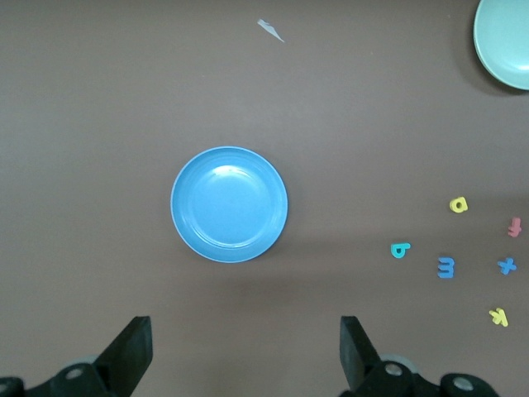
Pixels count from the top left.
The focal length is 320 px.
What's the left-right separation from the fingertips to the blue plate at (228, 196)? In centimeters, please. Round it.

left: 6 centimeters

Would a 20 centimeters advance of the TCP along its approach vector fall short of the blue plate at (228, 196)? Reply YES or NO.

YES

